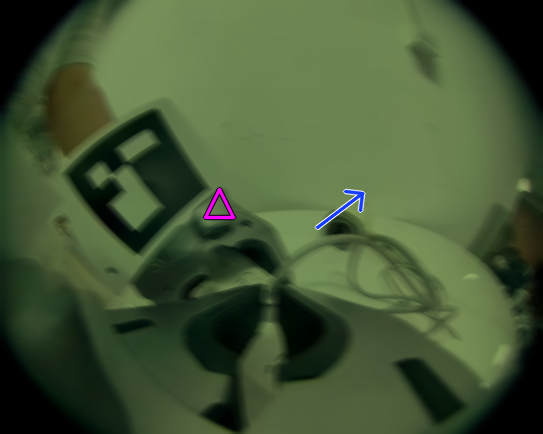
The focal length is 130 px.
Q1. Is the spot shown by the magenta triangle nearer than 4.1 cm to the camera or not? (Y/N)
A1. N.

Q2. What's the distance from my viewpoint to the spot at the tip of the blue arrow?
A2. Approximately 31.9 cm.

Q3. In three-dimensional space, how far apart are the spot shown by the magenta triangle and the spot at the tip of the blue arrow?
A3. Approximately 38.0 cm.

